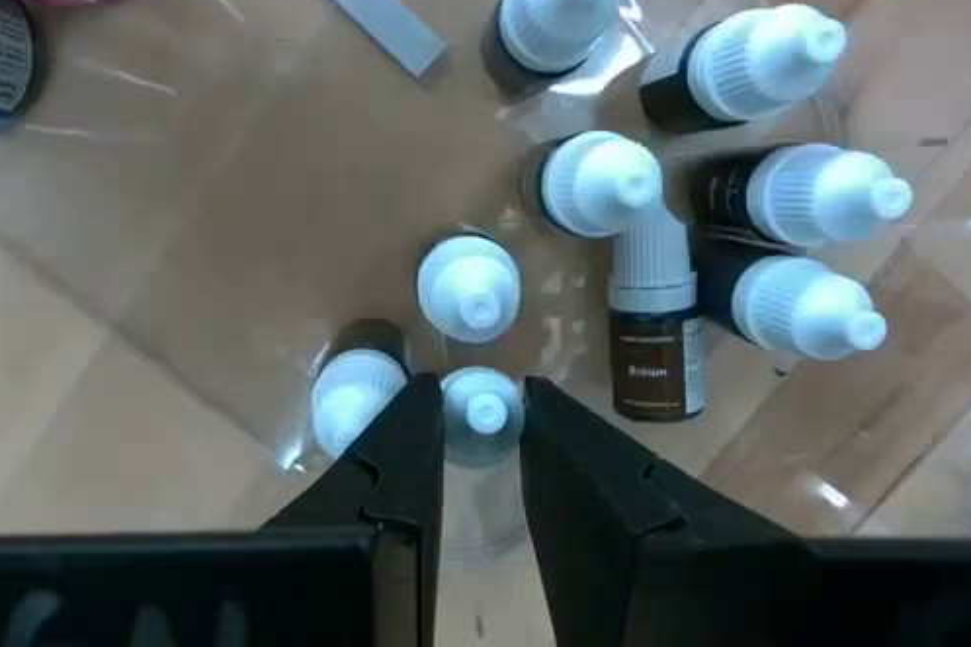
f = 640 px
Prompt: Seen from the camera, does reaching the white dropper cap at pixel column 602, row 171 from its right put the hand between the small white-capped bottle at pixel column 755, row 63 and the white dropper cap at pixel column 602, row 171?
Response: yes

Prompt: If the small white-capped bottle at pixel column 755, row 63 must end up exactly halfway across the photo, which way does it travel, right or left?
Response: left

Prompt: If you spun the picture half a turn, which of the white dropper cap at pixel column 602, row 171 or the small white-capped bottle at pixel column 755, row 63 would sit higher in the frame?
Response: the white dropper cap

